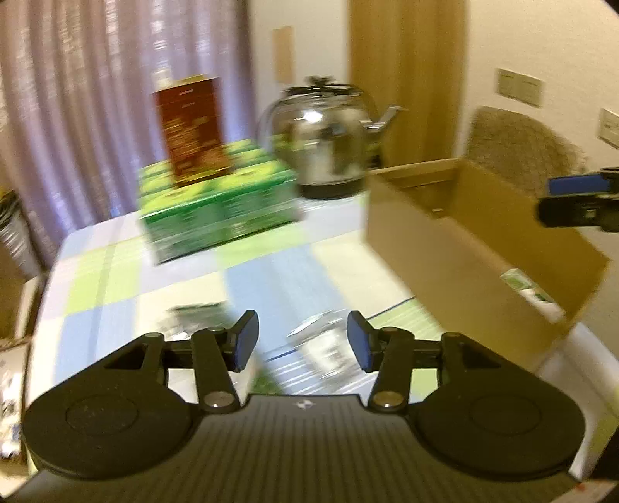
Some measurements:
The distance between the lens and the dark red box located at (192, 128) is 15.8 inches.
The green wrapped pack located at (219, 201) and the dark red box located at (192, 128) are 5.0 inches apart.
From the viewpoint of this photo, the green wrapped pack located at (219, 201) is 17.1 inches away.
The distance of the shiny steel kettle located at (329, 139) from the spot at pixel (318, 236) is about 8.1 inches.
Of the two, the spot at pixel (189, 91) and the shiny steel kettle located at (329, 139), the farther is the shiny steel kettle located at (329, 139).
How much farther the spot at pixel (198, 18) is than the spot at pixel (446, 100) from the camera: 6.2 inches.
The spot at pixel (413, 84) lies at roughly 28.0 inches from the camera.
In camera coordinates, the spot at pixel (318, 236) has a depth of 19.4 inches.
